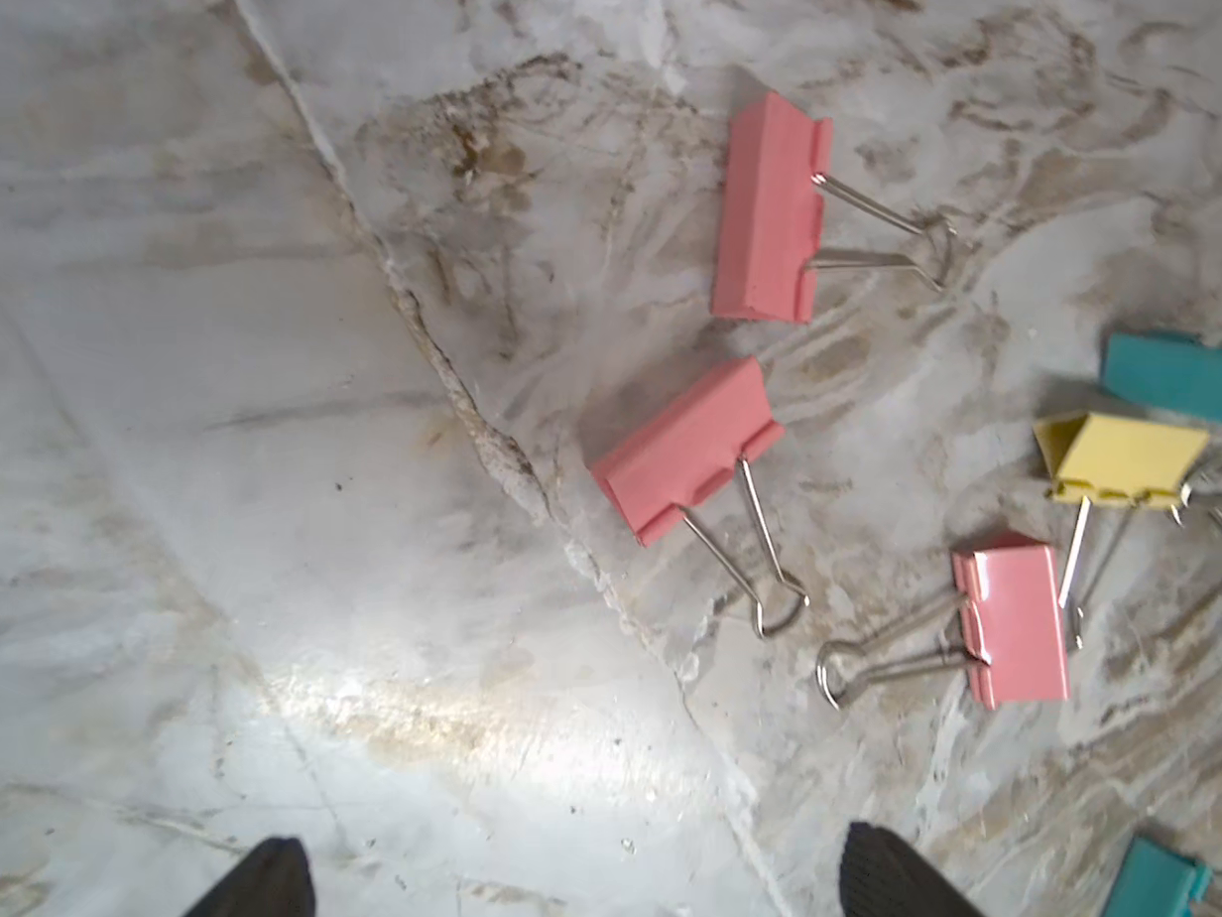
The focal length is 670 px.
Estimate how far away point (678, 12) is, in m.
0.18
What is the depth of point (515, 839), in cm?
19.9
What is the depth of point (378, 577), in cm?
17.9
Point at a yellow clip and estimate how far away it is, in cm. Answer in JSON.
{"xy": [1121, 461], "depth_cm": 21.4}
